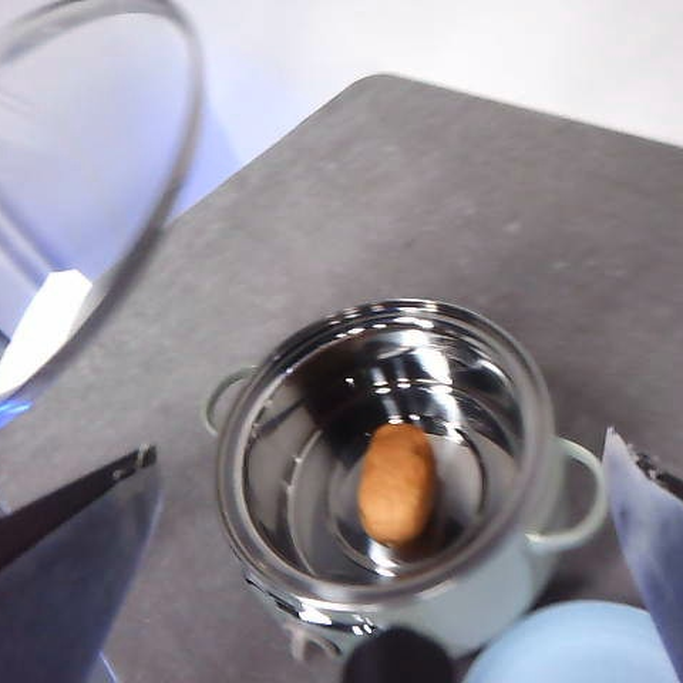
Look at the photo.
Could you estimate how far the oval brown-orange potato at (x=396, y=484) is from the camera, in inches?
17.5 in
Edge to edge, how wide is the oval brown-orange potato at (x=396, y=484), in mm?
55 mm
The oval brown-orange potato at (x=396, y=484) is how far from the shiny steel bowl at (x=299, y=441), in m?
0.122 m
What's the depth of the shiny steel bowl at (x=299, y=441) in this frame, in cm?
53.5 cm
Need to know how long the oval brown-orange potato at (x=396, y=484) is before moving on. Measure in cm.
8.7 cm
